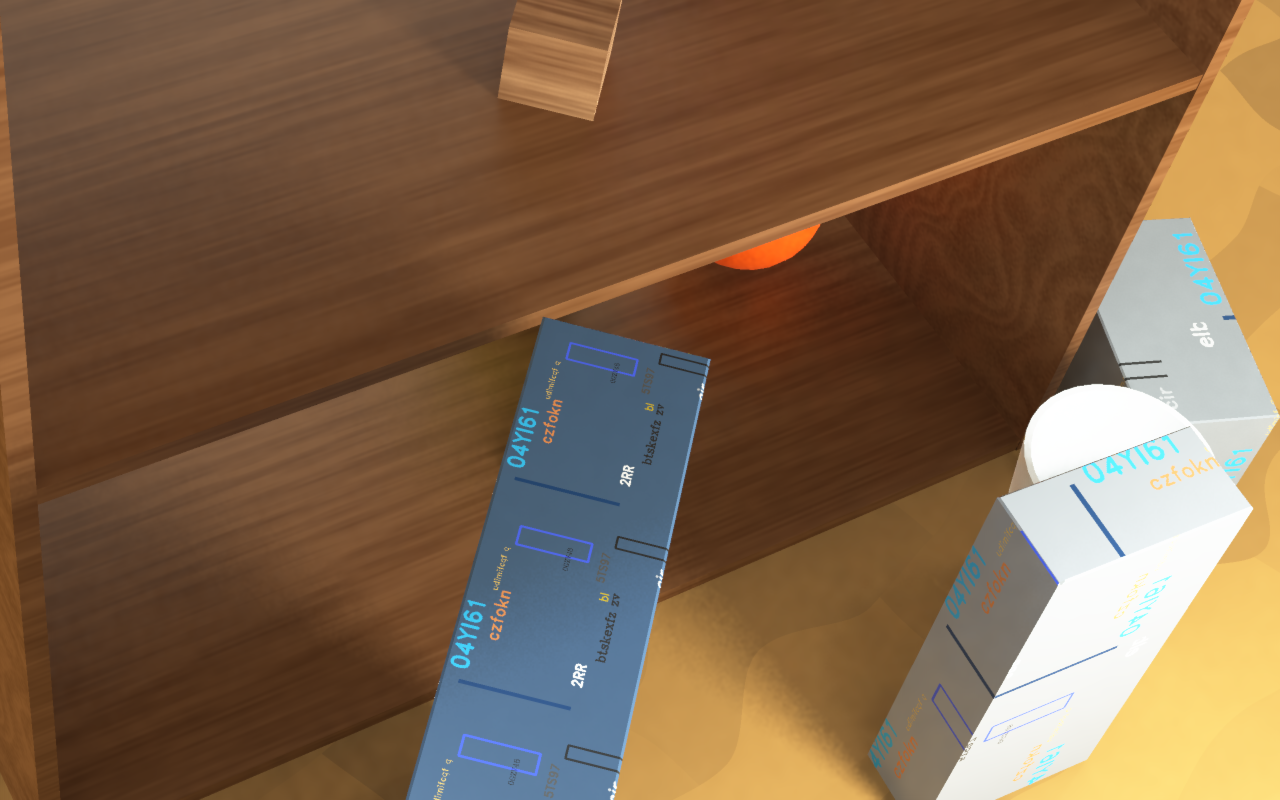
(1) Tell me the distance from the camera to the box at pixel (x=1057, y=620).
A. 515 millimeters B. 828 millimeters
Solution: B
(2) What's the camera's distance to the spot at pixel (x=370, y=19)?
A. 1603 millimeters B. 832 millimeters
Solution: B
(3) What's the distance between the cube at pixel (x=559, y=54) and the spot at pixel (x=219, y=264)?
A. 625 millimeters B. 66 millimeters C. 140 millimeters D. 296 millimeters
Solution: C
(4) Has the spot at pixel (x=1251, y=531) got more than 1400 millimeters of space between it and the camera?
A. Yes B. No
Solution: B
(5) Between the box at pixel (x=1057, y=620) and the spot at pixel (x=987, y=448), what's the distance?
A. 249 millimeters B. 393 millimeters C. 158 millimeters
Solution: A
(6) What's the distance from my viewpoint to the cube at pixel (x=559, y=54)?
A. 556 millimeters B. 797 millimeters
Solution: B
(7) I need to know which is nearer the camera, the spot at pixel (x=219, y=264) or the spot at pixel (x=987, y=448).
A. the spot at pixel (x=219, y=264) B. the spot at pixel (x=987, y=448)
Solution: A
